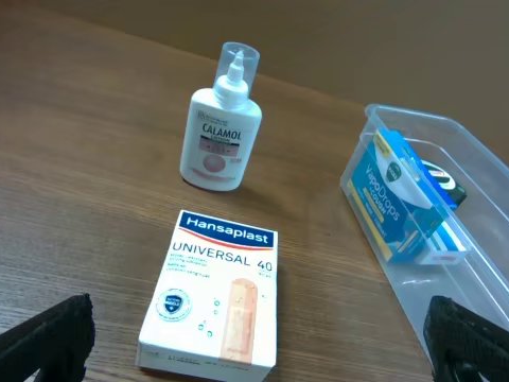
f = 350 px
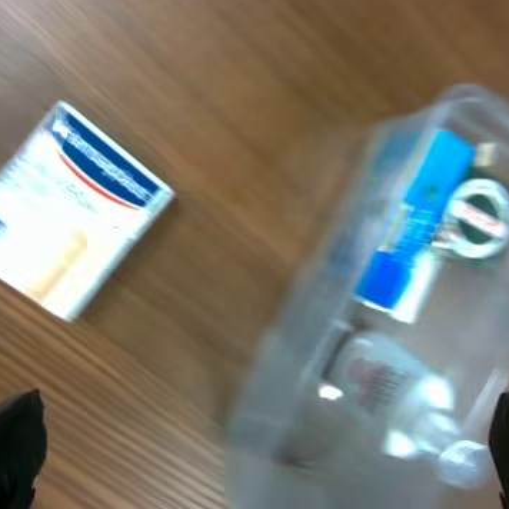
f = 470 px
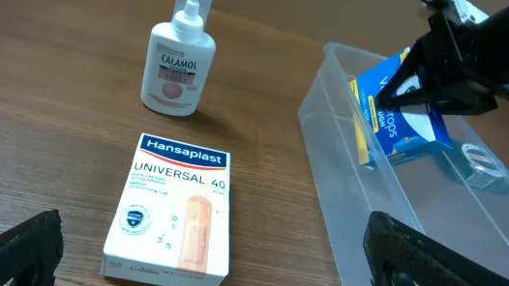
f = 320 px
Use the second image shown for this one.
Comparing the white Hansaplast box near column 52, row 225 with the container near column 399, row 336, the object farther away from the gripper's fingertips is the container.
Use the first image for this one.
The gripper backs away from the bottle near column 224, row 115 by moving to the right.
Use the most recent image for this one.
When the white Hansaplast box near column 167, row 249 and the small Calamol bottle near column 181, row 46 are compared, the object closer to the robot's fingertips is the white Hansaplast box.
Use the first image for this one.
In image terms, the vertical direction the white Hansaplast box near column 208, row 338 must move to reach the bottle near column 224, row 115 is up.
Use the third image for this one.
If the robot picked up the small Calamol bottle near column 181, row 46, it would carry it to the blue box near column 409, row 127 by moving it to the right in the frame.
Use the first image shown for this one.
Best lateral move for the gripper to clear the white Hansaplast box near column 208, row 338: right.
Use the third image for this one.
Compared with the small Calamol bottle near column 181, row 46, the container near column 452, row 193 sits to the right in the photo.
